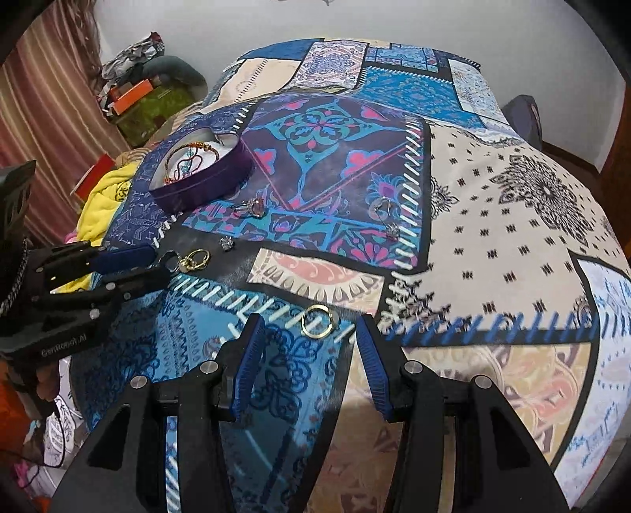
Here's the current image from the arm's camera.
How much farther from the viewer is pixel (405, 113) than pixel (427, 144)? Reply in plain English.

Subtracting the depth of pixel (427, 144) from that of pixel (405, 113) gives 55 mm.

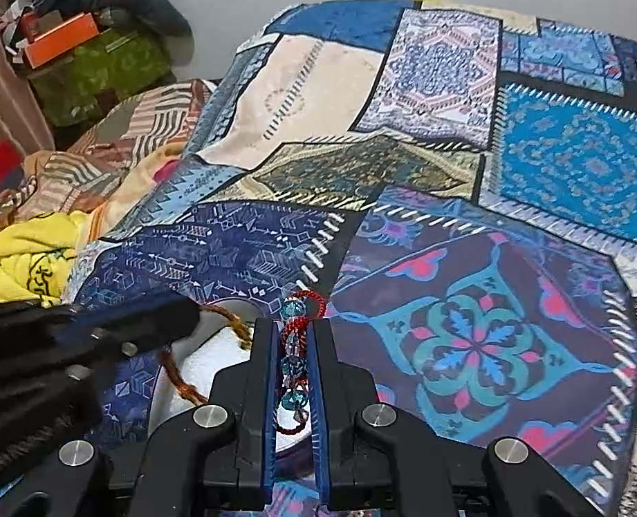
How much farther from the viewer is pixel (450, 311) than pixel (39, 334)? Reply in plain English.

Subtracting the depth of pixel (39, 334) from that of pixel (450, 311) gives 94 mm.

